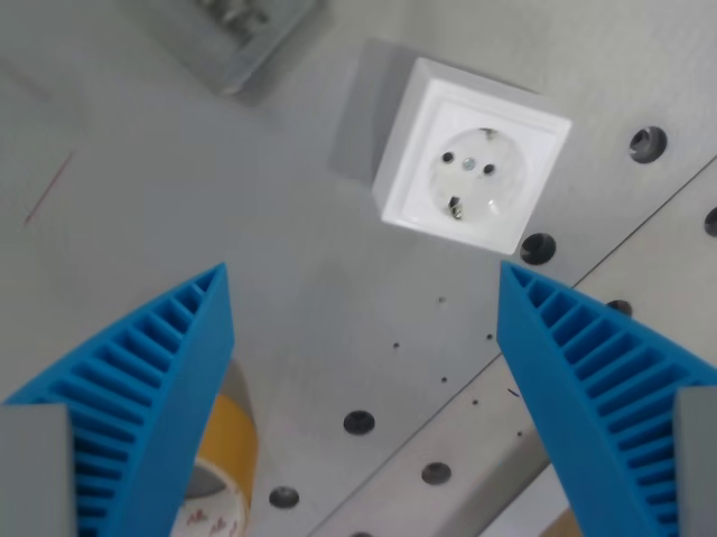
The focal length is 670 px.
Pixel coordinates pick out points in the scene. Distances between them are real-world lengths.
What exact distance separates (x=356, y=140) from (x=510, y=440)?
0.20m

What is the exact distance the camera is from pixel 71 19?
28.9 cm

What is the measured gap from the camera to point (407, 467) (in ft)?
1.33

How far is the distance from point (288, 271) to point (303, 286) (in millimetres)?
12

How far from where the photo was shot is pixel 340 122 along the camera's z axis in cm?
31.4

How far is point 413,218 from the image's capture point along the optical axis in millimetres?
283

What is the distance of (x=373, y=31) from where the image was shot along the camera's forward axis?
0.30 m

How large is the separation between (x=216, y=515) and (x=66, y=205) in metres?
0.19

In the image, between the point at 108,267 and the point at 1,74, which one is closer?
the point at 1,74

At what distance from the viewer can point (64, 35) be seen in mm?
292

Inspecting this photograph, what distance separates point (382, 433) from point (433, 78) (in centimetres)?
21.3

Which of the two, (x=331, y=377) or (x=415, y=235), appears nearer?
(x=415, y=235)

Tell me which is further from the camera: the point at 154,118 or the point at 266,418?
the point at 266,418

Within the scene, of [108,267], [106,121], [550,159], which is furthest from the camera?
[108,267]

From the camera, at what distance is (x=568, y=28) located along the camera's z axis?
0.30m

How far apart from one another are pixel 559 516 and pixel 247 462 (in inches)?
6.90

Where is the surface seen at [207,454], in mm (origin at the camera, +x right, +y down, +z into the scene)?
(-76, 88, 333)

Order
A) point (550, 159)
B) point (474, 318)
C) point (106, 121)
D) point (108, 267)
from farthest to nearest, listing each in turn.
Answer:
point (474, 318) → point (108, 267) → point (106, 121) → point (550, 159)

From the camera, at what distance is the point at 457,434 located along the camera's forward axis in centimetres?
39.8

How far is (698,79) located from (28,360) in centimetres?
36.1

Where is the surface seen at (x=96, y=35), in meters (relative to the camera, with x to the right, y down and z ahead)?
(-0.114, -0.103, 0.293)

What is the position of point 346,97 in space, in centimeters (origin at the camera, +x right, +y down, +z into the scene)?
(-0.7, -8.1, 31.0)

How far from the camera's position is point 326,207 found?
1.089 feet
